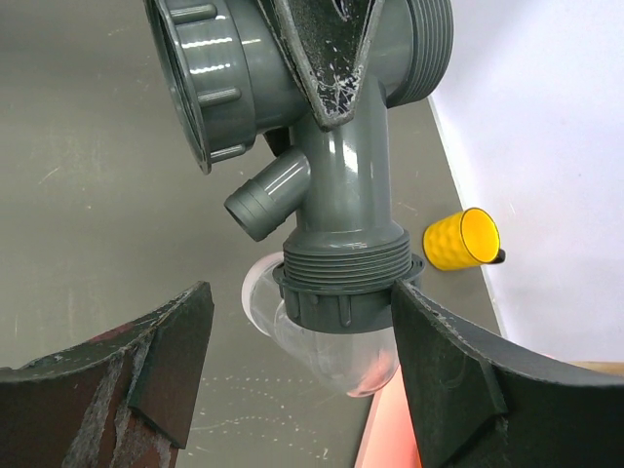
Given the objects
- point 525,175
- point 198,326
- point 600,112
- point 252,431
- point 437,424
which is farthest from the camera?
point 525,175

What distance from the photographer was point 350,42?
12.3cm

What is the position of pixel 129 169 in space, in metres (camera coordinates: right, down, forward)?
(-0.212, -0.079, 0.441)

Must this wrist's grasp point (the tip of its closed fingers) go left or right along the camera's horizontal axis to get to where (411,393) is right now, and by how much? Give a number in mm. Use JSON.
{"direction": "right", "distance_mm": 35}

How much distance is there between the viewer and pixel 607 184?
1.787 feet

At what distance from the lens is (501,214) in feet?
2.233

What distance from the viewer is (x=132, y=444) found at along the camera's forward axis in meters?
0.081

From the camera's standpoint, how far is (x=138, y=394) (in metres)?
0.084

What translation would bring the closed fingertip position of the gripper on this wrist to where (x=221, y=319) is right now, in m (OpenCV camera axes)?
(-0.102, 0.077, 0.301)

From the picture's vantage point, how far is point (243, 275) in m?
0.476

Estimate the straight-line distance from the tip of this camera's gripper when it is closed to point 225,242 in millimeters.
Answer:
343

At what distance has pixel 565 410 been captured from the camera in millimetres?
50

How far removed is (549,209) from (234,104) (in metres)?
0.638

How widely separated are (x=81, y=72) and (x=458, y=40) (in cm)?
63.0

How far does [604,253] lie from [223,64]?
2.112 feet

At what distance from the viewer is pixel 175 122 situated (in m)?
0.482

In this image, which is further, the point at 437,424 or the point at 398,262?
the point at 398,262

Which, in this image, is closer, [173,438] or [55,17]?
[173,438]

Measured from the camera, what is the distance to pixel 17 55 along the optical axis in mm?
413

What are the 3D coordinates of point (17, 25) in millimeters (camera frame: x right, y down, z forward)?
(-327, -235, 421)

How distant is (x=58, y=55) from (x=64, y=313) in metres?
0.294

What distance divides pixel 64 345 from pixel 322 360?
33.0 centimetres

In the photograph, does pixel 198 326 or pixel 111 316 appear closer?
pixel 198 326

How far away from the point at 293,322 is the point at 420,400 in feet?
0.199

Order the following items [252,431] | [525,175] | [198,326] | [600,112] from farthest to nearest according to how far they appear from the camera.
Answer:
[525,175] > [600,112] > [252,431] > [198,326]

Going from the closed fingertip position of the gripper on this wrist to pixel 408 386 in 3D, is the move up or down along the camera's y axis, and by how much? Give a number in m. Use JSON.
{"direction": "down", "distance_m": 0.029}

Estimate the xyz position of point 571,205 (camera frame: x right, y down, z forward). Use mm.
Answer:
(404, -50, 587)
